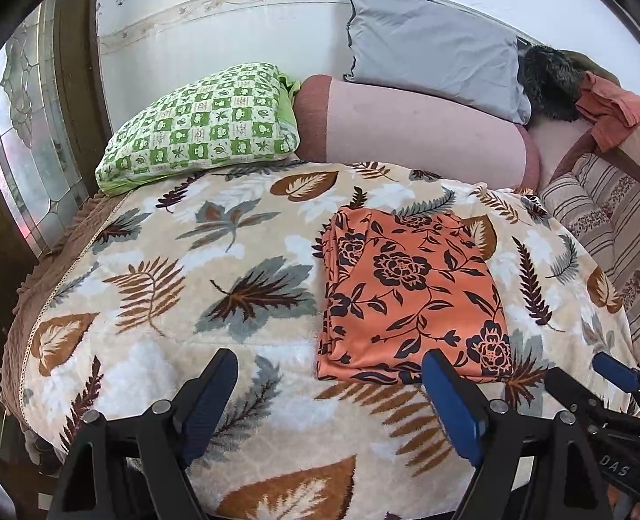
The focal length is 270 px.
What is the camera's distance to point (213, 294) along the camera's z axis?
33.3 cm

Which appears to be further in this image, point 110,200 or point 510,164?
point 510,164

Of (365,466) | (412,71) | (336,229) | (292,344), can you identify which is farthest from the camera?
(412,71)

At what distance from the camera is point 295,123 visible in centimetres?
60.6

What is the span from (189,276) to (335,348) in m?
0.241

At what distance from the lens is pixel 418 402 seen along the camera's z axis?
0.788 ft

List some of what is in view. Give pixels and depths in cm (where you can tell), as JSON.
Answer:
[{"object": "leaf-patterned blanket", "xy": [197, 251], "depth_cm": 39.3}, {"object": "window", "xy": [27, 153]}, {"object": "grey pillow", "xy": [434, 45]}, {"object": "orange garment", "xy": [610, 105]}, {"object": "pink bolster", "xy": [416, 127], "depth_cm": 61.7}, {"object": "green checked pillow", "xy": [197, 127], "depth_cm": 49.1}]

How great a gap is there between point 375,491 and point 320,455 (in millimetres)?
67

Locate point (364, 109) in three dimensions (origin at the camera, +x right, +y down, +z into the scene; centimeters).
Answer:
(11.2, -39.7, 61.4)

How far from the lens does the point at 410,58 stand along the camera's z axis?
58.3 cm

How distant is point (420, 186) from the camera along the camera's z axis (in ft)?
1.902

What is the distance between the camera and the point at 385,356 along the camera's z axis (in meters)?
0.238

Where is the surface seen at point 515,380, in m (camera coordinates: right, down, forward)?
(0.251, 0.149, 0.248)

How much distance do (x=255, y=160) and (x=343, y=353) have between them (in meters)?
0.482

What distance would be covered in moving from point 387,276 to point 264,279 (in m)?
0.165

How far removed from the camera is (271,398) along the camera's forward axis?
0.242 m

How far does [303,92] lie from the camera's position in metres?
0.654

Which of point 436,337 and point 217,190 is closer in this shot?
point 436,337
